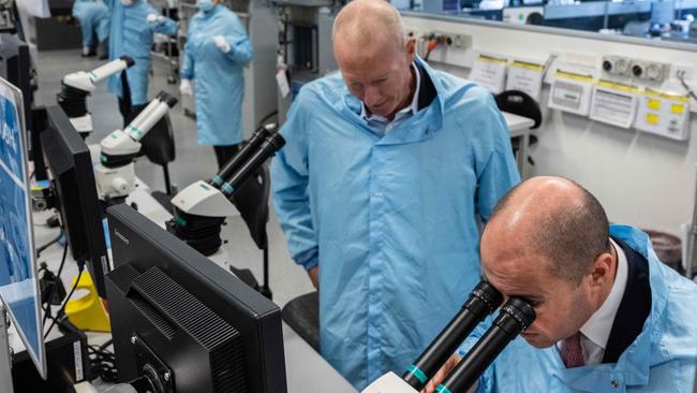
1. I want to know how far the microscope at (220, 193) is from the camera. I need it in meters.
1.96 metres
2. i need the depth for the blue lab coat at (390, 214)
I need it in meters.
2.11 metres
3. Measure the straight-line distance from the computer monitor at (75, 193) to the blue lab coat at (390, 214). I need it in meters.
0.63 metres
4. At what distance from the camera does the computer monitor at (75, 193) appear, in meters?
1.82 metres
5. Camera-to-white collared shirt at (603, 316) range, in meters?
1.65 metres
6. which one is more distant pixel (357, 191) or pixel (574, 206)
pixel (357, 191)
